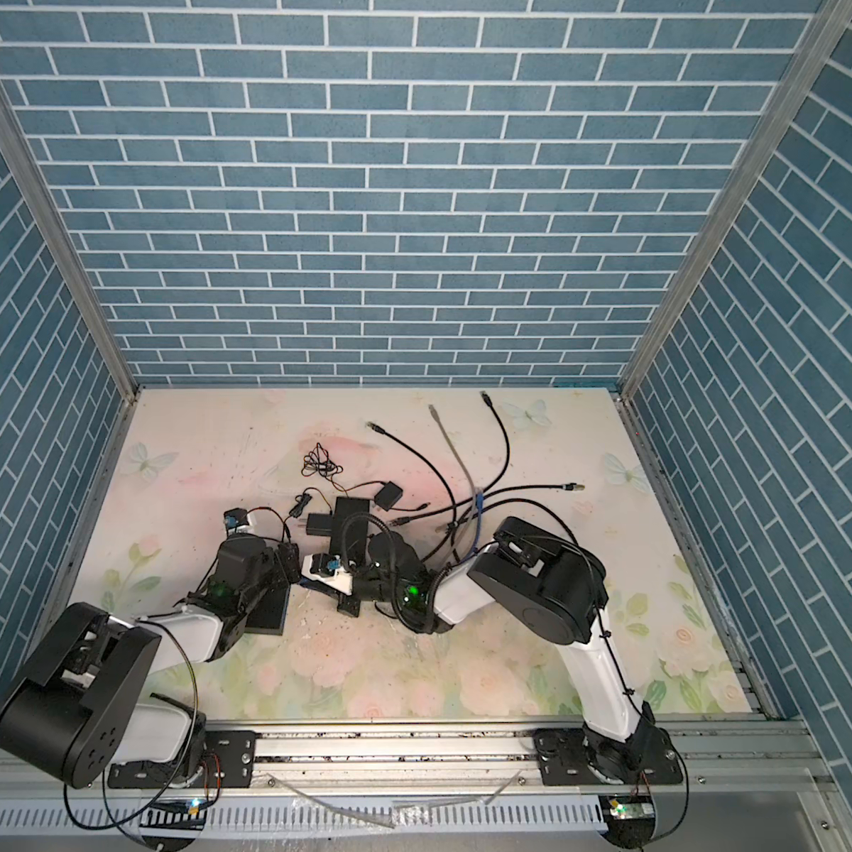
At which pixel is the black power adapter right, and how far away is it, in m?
(390, 493), 1.040 m
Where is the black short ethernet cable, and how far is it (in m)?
(373, 427), 1.161 m
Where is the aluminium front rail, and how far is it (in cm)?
(250, 761), 74.6 cm
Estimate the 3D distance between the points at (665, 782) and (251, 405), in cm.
100.2
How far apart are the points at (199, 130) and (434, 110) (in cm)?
37.7
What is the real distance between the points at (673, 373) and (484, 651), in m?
0.717
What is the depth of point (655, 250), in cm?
101.0
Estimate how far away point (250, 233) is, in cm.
98.0
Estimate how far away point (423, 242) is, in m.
0.991
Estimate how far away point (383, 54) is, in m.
0.761
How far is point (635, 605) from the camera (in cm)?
90.9
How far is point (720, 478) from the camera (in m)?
0.970
